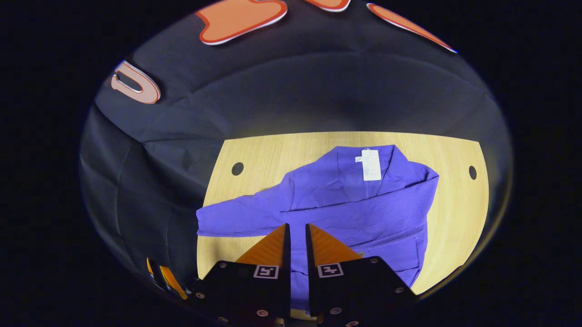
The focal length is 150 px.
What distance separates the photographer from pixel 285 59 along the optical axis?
15.5cm

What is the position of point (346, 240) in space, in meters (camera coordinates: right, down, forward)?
(0.125, 0.191, 0.280)

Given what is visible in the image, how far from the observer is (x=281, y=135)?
493mm

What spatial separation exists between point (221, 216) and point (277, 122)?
0.379 meters

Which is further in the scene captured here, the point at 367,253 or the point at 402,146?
the point at 402,146

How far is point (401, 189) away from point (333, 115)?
0.273 meters

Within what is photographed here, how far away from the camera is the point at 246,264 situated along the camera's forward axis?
6.8cm

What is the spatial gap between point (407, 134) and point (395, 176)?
0.183 m

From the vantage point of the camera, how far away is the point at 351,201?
32.4 cm

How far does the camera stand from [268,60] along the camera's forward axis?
158 millimetres

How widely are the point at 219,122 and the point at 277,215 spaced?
338mm

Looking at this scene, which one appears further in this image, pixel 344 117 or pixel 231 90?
pixel 344 117

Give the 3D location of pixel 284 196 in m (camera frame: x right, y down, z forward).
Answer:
(-0.019, 0.089, 0.385)

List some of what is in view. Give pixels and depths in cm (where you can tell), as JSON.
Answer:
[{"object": "purple long-sleeved garment", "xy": [354, 200], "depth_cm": 32.5}, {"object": "wooden table", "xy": [454, 213]}]

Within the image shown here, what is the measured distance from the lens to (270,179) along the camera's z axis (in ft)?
1.424

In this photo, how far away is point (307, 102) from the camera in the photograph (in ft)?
0.893

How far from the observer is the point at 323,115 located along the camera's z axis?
0.318 m

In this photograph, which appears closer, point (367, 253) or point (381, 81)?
point (381, 81)
